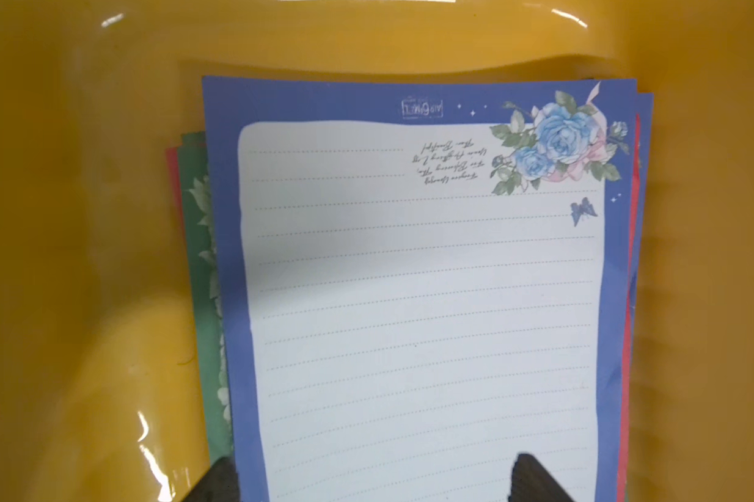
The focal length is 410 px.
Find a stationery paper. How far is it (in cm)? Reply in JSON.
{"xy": [426, 250], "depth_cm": 16.5}
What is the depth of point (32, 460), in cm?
11.0
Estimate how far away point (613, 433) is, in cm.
19.0
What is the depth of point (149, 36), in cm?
13.5
